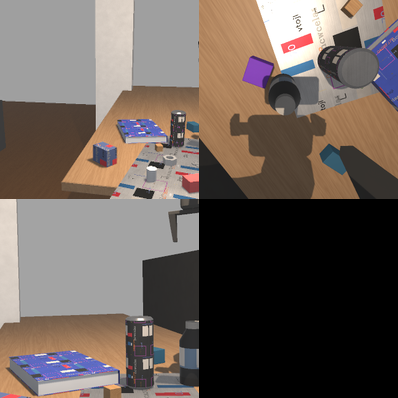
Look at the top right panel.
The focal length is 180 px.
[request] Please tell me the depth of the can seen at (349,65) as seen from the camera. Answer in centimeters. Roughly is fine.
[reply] It's roughly 24 centimeters from the lens.
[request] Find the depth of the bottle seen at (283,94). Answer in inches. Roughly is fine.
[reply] Looks like 10 inches.
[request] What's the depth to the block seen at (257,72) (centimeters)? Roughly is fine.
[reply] I'd estimate 32 centimeters.
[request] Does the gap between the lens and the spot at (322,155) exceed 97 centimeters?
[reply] nope
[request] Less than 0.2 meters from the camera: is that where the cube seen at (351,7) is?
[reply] nope
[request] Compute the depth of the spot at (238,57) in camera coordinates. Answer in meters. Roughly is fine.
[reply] Around 0.35 meters.
